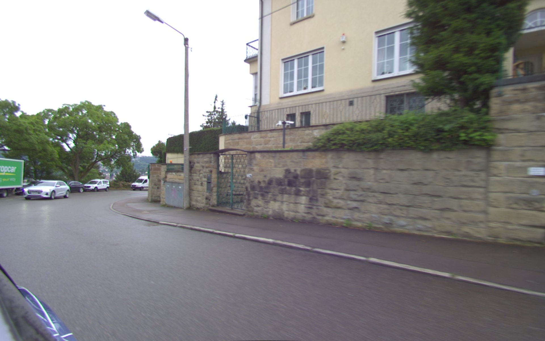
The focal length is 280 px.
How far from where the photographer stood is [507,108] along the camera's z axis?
5.81 metres

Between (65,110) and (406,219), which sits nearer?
(406,219)

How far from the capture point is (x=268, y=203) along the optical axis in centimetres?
998

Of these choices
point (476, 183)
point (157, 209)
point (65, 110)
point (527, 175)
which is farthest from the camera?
point (65, 110)

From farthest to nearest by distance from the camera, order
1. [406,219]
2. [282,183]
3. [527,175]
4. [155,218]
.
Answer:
[155,218] > [282,183] > [406,219] > [527,175]

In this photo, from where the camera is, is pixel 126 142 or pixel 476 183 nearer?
pixel 476 183

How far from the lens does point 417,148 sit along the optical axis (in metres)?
6.93

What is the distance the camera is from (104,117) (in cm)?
4649

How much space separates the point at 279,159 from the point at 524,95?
20.9 ft

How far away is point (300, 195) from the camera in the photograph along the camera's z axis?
29.9ft

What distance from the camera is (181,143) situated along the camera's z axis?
2628cm

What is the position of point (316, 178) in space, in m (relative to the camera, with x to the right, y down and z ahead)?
(1.48, 0.28, 8.75)

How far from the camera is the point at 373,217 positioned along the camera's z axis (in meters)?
7.57

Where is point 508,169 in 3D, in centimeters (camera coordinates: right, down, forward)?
(490, 0, 578)

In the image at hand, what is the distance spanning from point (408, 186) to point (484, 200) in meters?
1.53

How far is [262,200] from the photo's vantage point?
10.2 metres

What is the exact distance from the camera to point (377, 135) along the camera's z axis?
7.35 m

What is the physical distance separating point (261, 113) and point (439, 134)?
11.3 m

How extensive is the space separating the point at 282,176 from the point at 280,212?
3.88ft

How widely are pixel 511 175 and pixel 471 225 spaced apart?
1.28 metres

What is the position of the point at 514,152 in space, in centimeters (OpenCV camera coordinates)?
(496, -34, 571)

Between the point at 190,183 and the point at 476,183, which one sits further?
the point at 190,183

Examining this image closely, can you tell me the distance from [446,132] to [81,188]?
43.7 metres
